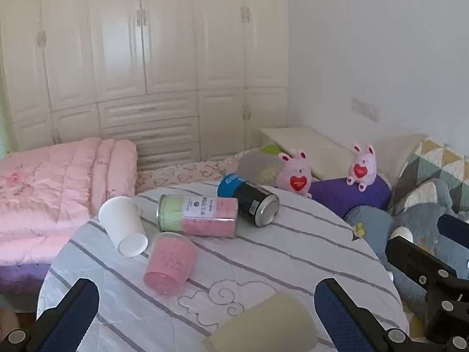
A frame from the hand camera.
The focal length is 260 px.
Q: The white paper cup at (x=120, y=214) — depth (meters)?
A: 0.405 meters
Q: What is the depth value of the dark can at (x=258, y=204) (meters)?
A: 0.433 meters
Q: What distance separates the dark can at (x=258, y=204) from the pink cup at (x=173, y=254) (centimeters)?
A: 17.6 centimeters
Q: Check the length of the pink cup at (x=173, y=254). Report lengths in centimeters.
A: 8.6 centimeters
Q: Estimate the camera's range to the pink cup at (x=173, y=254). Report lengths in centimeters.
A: 33.6 centimeters
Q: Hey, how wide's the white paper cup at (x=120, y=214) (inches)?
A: 2.2 inches
